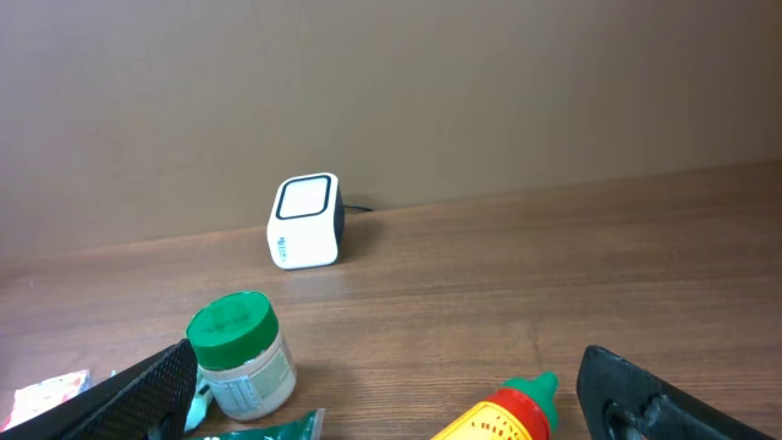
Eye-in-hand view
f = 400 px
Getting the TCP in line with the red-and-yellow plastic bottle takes 7 cm to the right and 13 cm down.
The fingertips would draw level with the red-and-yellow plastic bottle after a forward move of 9 cm.
